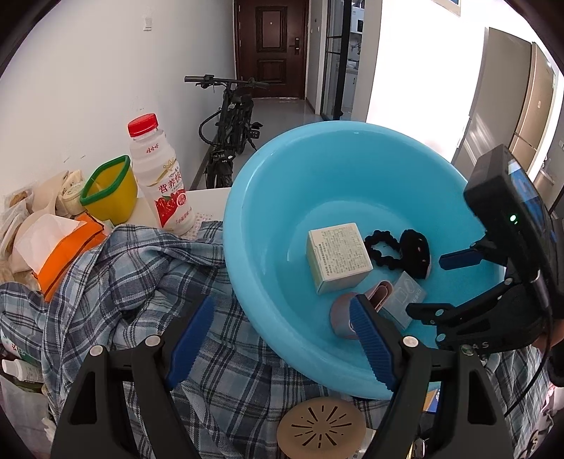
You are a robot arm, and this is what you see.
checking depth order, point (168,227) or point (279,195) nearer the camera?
Point (279,195)
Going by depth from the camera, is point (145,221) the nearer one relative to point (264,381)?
No
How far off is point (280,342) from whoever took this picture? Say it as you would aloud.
Five inches
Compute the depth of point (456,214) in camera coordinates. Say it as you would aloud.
Nine inches
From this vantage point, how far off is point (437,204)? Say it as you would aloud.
Ten inches
